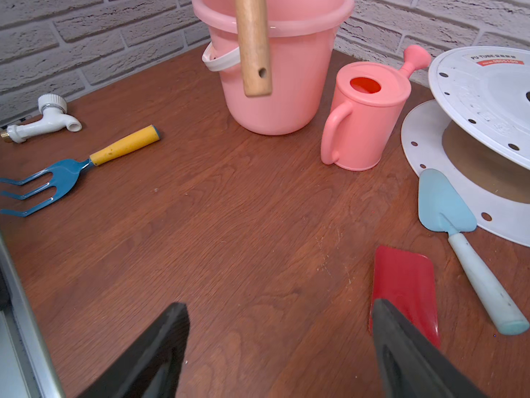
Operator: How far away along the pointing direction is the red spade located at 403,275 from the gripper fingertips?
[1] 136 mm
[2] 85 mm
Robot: 1
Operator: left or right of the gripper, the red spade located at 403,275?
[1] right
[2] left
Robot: 1
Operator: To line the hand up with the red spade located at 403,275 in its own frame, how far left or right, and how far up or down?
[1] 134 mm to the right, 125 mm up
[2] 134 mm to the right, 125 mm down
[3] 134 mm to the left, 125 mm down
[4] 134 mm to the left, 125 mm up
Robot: 2
